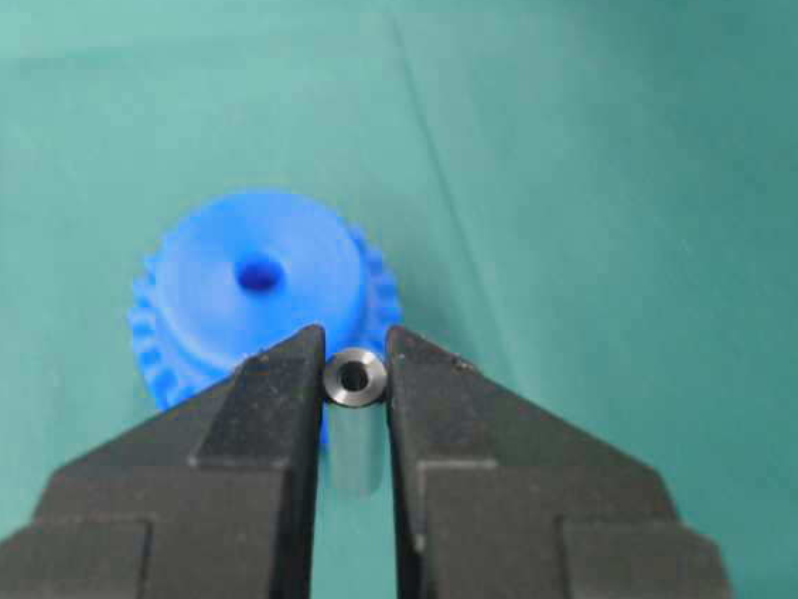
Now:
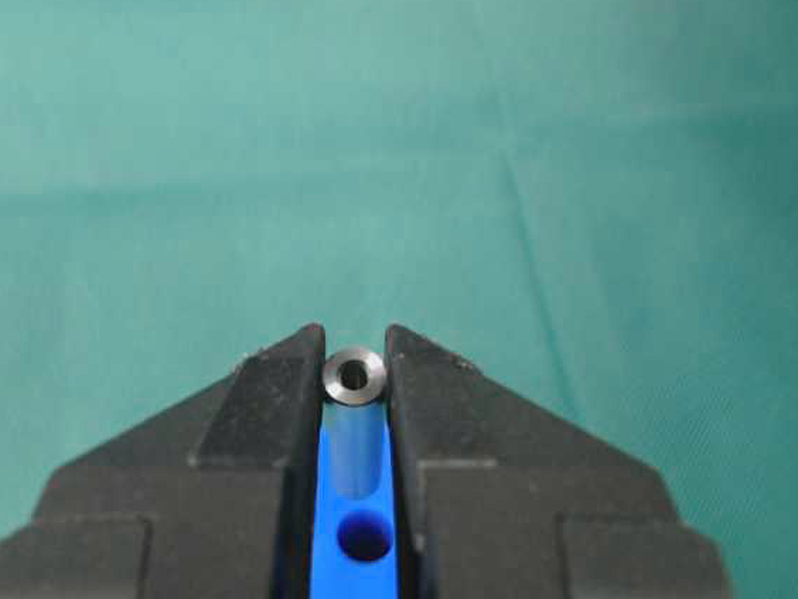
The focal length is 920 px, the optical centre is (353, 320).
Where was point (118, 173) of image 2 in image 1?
[45, 45]
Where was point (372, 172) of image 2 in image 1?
[273, 32]
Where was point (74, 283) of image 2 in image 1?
[10, 136]
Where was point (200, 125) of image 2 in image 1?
[118, 2]
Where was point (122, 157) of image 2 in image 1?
[48, 32]
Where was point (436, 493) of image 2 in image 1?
on the gripper
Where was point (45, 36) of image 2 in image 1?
out of view
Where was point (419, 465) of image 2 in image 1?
on the gripper
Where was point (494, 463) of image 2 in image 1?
on the gripper
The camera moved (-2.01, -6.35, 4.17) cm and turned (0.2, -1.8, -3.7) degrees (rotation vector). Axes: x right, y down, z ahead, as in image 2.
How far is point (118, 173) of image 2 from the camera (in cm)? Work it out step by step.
Same point in image 1: (45, 45)
Lens distortion: small
Without the rotation = (45, 45) rotated by (-0.2, 1.8, 3.7) degrees = (95, 33)
Shift in y = 33 - 173 = -140 px
Pixels from centre = 33 - 320 = -287 px
Depth = (focal length · move down - pixels from centre · move ahead) / shift = (920 · (-6.35) - (-287) · 4.17) / (-140) = (-5842 - (-1196.79)) / (-140) = -4645.21 / (-140) = 33.2 cm
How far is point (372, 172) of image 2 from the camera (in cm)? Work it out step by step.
Same point in image 1: (273, 32)
Lens distortion: small
Without the rotation = (273, 32) rotated by (-0.2, 1.8, 3.7) degrees = (321, 32)
Shift in y = 32 - 172 = -140 px
Pixels from centre = 32 - 320 = -288 px
Depth = (focal length · move down - pixels from centre · move ahead) / shift = (920 · (-6.35) - (-288) · 4.17) / (-140) = (-5842 - (-1200.96)) / (-140) = -4641.04 / (-140) = 33.2 cm
